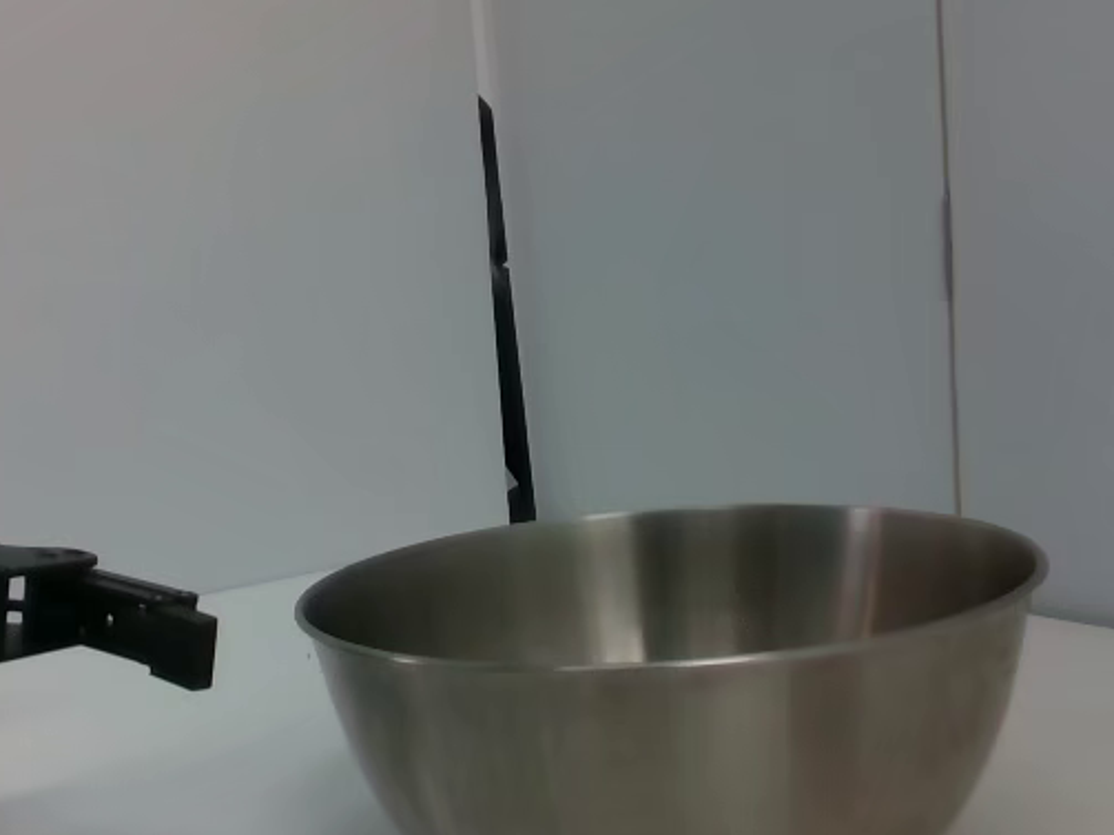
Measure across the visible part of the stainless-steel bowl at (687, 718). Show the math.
Physical size ≈ 17.3 cm
Edge pixels: (351, 739), (1005, 703)
Size in the image = √((1005 − 351)² + (739 − 703)²) = 655 px
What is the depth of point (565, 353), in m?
0.967
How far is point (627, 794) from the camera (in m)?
0.326
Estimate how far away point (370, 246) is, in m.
0.934
